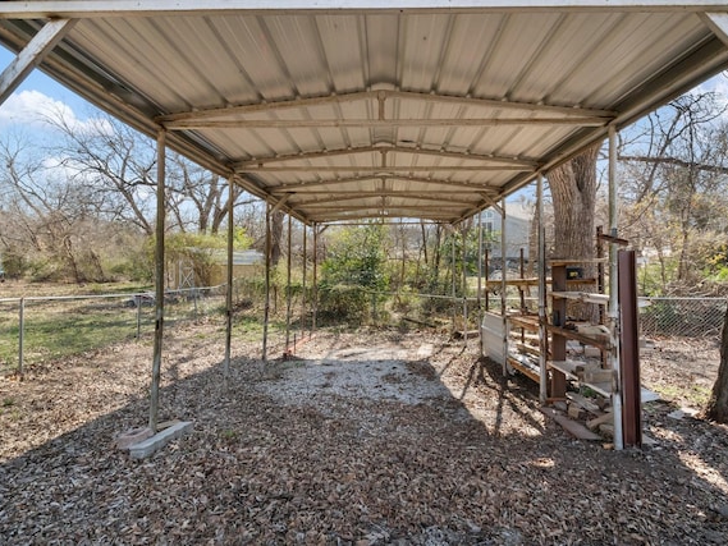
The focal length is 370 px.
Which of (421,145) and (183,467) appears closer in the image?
(183,467)

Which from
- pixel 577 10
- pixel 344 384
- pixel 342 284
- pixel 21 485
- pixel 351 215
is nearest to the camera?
pixel 577 10

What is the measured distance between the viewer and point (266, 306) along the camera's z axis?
19.9ft

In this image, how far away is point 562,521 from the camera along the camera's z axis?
2.12 meters

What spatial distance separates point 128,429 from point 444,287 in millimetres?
9444

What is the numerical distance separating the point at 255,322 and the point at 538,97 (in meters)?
9.12

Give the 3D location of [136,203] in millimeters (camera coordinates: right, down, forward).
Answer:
(-10586, -3221, 17887)

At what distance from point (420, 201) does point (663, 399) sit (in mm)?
4671

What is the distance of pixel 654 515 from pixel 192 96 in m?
4.25

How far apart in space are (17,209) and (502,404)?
21.2 metres

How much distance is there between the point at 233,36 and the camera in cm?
226

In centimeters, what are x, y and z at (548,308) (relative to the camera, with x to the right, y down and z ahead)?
(225, 44, 445)

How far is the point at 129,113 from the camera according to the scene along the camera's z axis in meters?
2.97

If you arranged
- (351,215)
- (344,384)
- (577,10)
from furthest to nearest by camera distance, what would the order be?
(351,215)
(344,384)
(577,10)

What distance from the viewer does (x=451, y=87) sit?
2.91m

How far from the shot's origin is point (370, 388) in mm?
4961

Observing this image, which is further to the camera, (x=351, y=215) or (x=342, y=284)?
(x=342, y=284)

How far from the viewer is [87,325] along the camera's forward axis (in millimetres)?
8941

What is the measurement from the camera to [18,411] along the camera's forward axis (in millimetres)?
3899

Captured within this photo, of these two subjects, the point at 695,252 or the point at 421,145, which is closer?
the point at 421,145

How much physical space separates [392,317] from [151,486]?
8.10m

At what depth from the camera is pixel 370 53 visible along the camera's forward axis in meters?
2.58

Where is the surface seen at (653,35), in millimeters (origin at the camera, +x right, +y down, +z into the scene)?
(1658, -1363, 2075)
